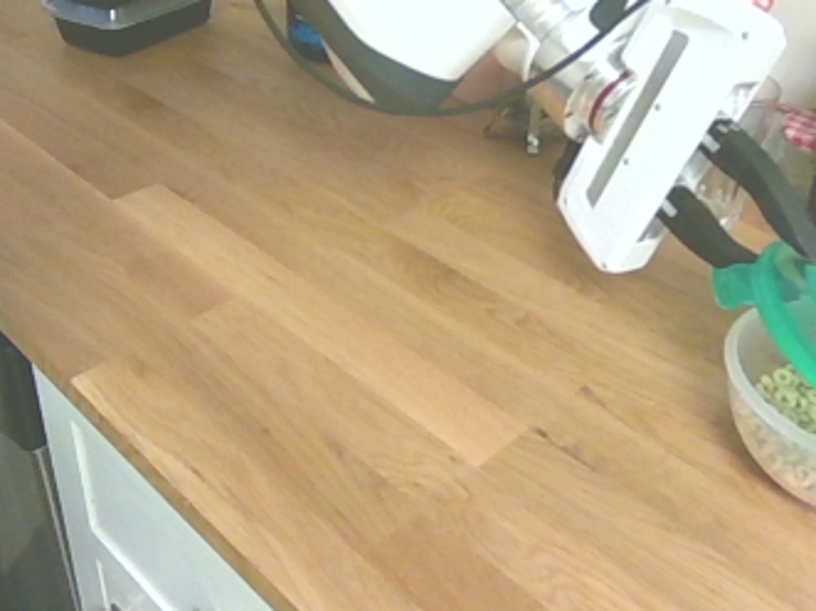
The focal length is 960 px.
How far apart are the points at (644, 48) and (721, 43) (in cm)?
5.4
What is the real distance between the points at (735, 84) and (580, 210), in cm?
13.9
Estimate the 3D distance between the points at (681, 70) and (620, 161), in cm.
7.8
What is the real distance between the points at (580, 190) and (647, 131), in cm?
7.6
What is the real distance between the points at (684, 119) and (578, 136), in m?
0.09
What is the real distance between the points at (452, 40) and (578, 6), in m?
0.10
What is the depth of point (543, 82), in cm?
65.3
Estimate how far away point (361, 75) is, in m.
0.61
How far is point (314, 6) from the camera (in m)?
0.57
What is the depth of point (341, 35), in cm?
59.1
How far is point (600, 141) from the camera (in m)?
0.65
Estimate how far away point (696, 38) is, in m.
0.57
